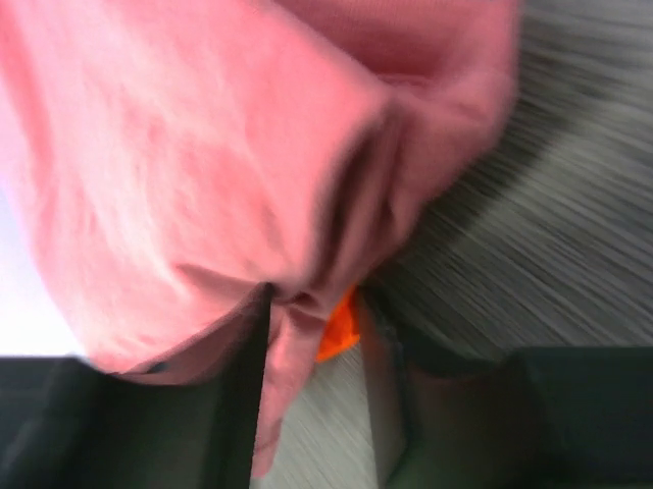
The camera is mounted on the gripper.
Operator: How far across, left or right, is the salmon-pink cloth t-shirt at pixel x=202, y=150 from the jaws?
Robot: Looks like 1.5 in to the left.
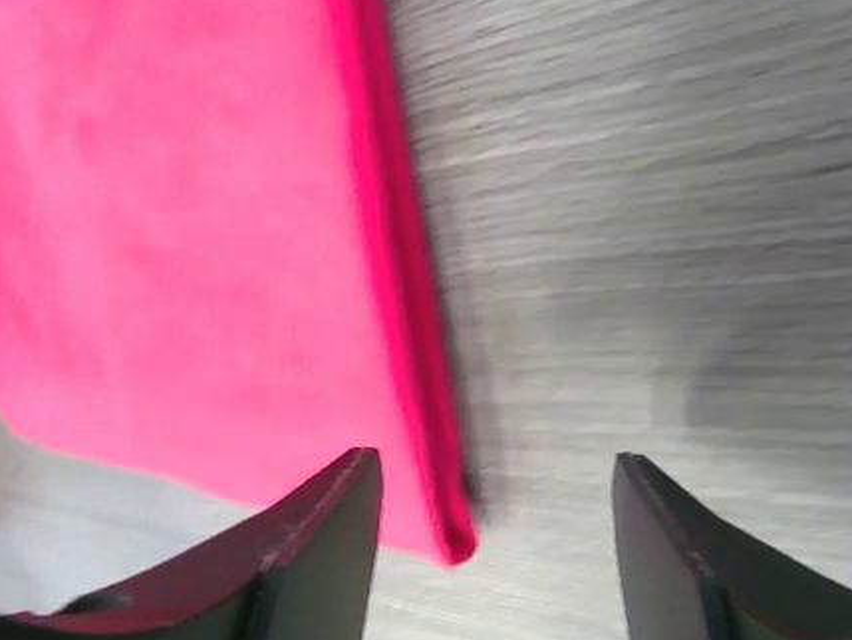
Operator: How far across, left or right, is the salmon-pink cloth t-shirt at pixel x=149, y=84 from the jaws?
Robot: Looks like 3.3 in to the left.
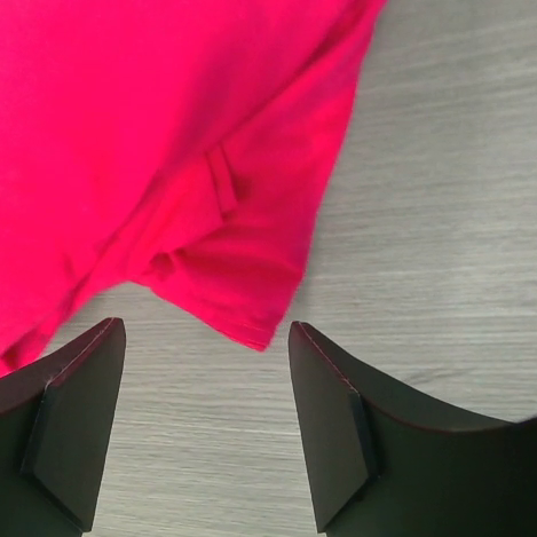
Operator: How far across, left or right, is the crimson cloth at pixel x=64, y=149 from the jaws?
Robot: Looks like 2.4 in to the left.
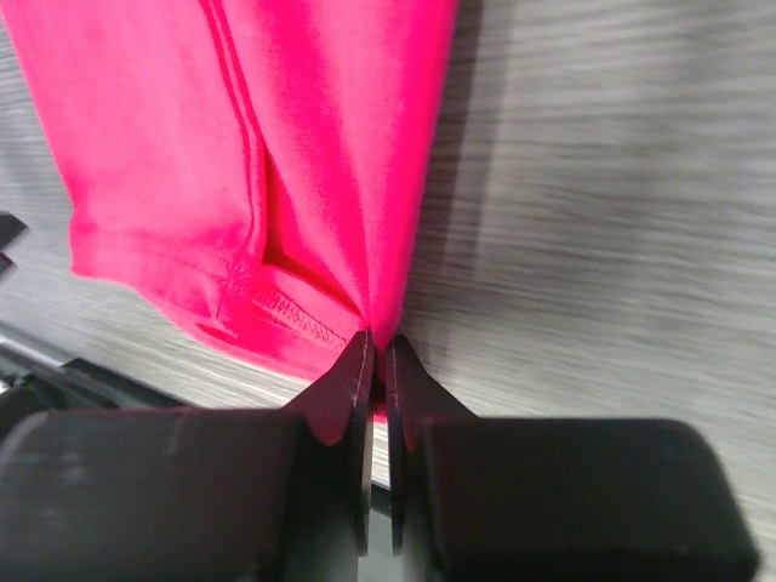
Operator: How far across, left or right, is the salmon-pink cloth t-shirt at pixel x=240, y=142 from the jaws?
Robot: Looks like 1.8 in to the left.
